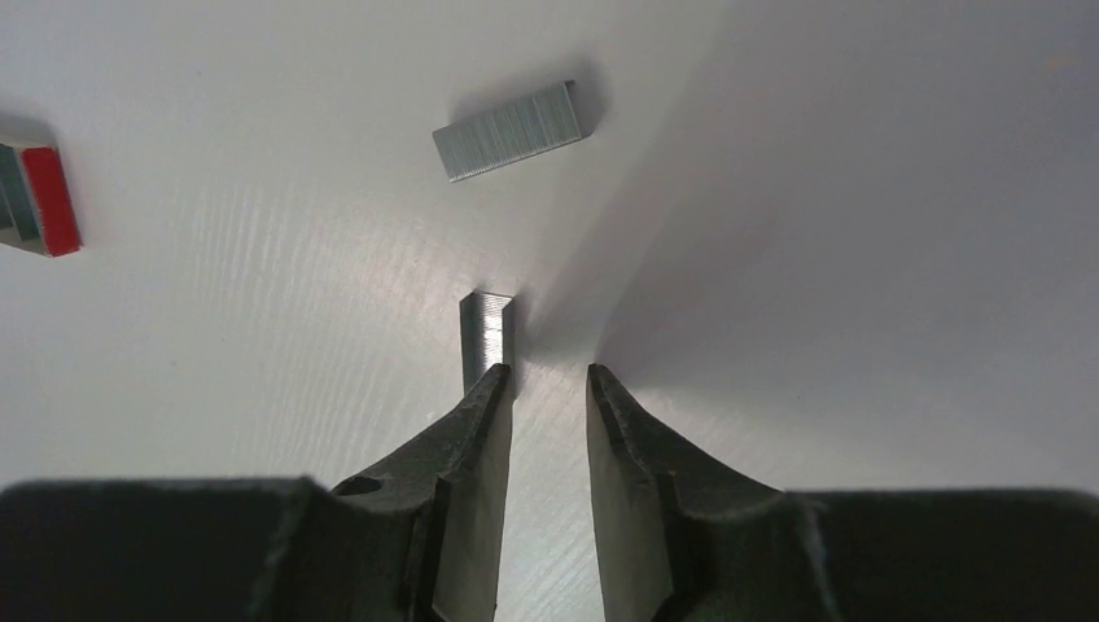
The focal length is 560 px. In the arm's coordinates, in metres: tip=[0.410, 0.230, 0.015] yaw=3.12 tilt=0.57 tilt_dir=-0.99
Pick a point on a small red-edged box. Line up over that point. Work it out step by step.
Small red-edged box: at (39, 232)
Going straight down, the gripper lands at: (554, 365)
Error right in the picture ≈ -0.186 m
Error up in the picture ≈ 0.022 m
Picture right, in the arm's axes = (cos(yaw), sin(yaw)) = (cos(3.12), sin(3.12)) = (-1.000, 0.022)
Picture up, in the arm's axes = (-sin(yaw), cos(yaw)) = (-0.022, -1.000)
Move = error right × picture right + error up × picture up = -0.186 × (-1.000, 0.022) + 0.022 × (-0.022, -1.000) = (0.186, -0.026) m
Target = tip + move = (0.410, 0.230) + (0.186, -0.026) = (0.596, 0.204) m
Length of the move = √(0.186² + (-0.026)²) = 0.188 m
Already lined up (within 0.02 m)? 0.188 ≥ 0.02, so no
